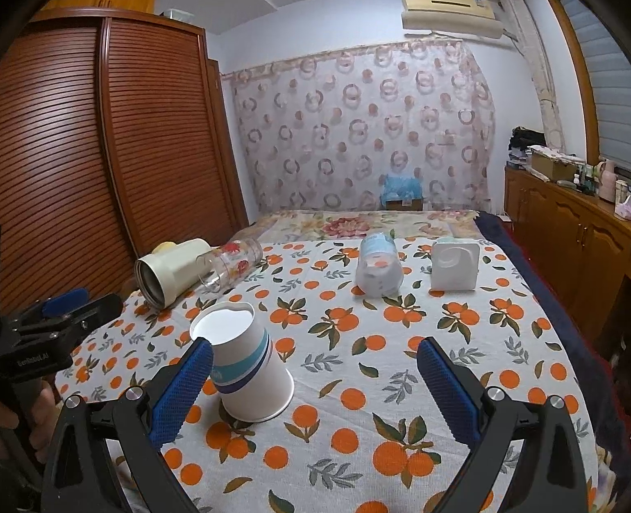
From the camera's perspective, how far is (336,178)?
2.207 metres

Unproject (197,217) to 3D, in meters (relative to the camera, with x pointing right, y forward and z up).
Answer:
(-0.619, 1.222, 0.210)

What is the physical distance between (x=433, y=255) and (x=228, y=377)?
0.843 feet

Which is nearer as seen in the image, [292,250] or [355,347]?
[355,347]

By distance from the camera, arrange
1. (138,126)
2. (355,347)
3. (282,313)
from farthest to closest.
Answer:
1. (138,126)
2. (282,313)
3. (355,347)

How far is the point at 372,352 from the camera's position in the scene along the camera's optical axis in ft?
0.750

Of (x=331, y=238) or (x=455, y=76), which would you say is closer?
(x=331, y=238)

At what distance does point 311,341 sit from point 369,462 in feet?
0.475

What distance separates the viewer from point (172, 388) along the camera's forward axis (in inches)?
2.65

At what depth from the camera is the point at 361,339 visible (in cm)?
24.8

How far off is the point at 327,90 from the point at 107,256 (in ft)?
6.714

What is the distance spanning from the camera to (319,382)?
0.206 metres

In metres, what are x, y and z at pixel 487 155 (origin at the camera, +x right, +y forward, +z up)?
(1.461, 1.667, 0.883)

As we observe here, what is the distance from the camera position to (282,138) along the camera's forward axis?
2.160 metres

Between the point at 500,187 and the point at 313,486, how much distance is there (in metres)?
2.472

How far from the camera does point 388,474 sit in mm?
118

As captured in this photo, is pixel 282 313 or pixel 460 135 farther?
pixel 460 135

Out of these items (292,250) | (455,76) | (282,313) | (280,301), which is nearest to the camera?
(282,313)

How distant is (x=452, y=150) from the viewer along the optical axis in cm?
177.2

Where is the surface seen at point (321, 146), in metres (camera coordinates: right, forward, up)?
(0.053, 2.114, 0.986)

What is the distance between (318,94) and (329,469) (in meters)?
2.374

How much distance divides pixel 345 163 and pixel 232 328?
2174 millimetres

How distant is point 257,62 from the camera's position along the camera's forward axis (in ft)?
6.120
